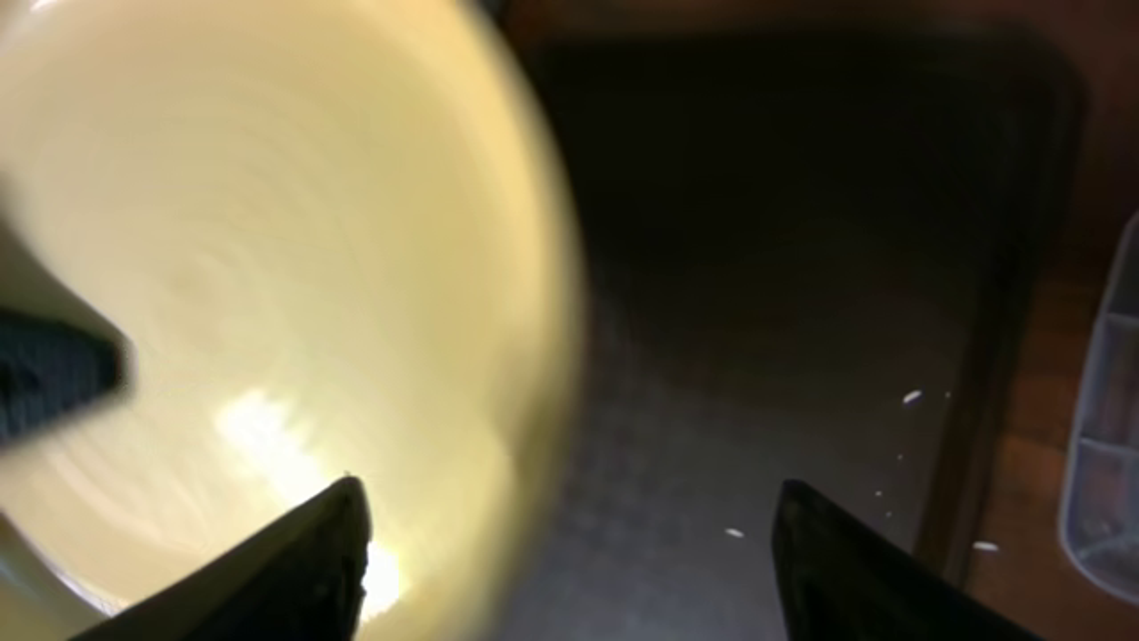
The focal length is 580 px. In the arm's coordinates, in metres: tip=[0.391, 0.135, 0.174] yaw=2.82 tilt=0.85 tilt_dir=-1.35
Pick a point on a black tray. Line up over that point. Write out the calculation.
Black tray: pixel (821, 168)
Spot straight below the gripper: (780, 499)
Offset right in the image ≈ 0.032 m
Offset up in the image ≈ 0.149 m
Image right, in the arm's axes = (cos(yaw), sin(yaw)) = (cos(2.82), sin(2.82)) = (-0.949, 0.316)
Image up, in the arm's axes = (-sin(yaw), cos(yaw)) = (-0.316, -0.949)
Move = offset right × image right + offset up × image up = 0.032 × (-0.949, 0.316) + 0.149 × (-0.316, -0.949) = (-0.077, -0.131) m
Goal = tip + move = (0.391, 0.135) + (-0.077, -0.131) = (0.314, 0.004) m
Length of the move = √((-0.077)² + (-0.131)²) = 0.152 m
Lined up already (within 0.02 m)? 0.152 ≥ 0.02, so no
